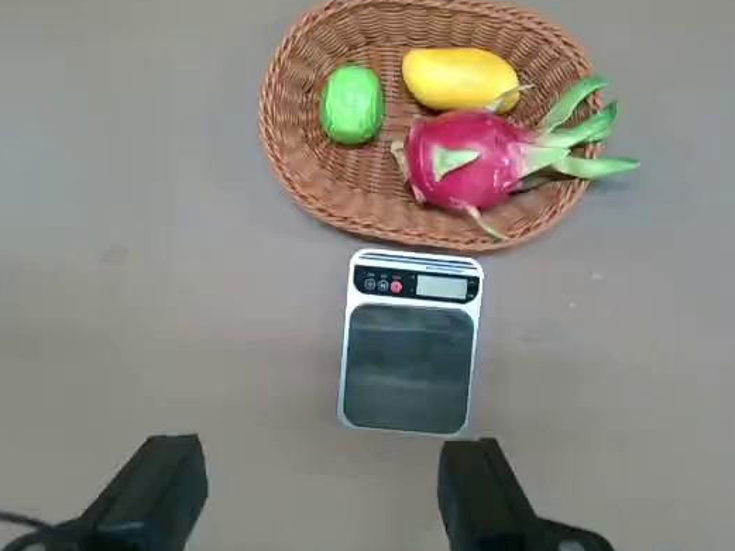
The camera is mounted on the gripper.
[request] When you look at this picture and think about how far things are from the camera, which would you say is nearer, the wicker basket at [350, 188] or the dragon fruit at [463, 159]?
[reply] dragon fruit
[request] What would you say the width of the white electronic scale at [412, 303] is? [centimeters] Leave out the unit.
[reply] 14.5
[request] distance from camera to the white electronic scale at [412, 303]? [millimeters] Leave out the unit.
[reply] 606
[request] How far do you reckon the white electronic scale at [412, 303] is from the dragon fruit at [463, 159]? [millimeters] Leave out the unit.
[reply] 184
